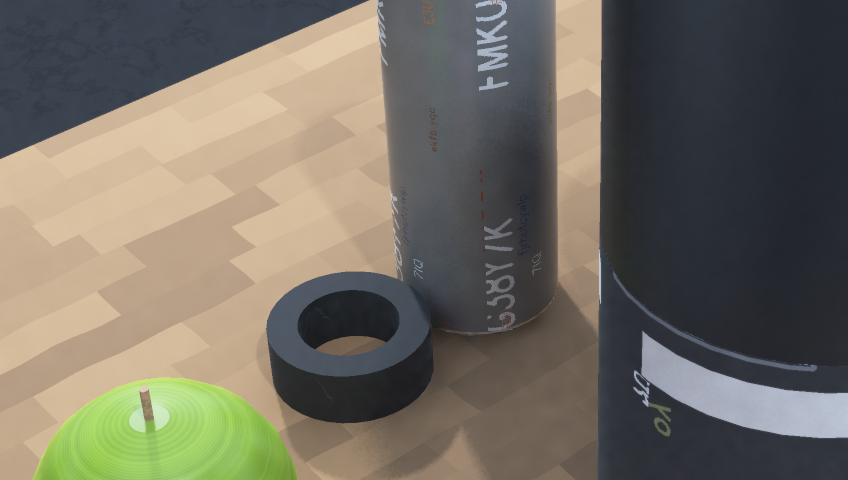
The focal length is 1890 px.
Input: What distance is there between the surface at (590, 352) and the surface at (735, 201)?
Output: 0.263m.
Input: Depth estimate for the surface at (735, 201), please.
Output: 0.340m.
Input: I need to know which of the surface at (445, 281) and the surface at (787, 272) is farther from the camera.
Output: The surface at (445, 281).
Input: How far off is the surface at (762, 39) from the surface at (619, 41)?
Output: 0.037m.
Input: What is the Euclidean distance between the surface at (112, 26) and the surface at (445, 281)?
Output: 1.582m.
